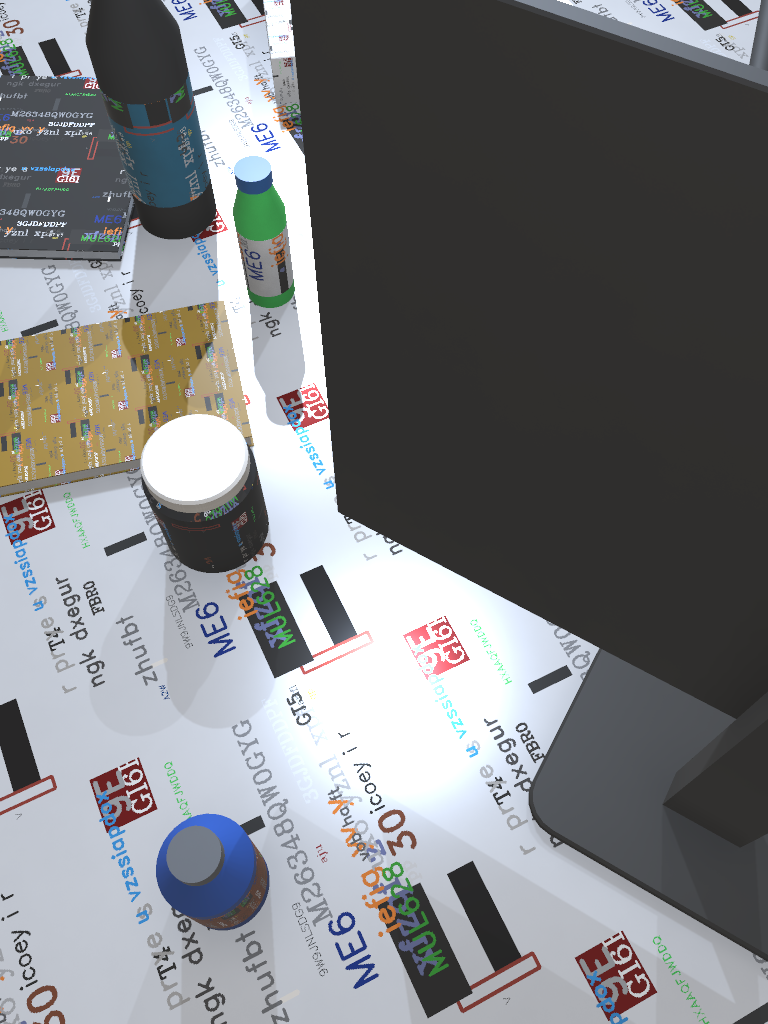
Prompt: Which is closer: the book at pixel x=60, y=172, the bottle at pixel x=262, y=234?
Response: The bottle.

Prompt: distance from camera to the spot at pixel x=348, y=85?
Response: 31.7 centimeters.

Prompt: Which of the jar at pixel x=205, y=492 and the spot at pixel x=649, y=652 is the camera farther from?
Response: The jar at pixel x=205, y=492.

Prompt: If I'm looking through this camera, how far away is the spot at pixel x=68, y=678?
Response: 68.4 centimeters.

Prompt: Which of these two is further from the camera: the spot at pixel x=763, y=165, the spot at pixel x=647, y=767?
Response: The spot at pixel x=647, y=767.

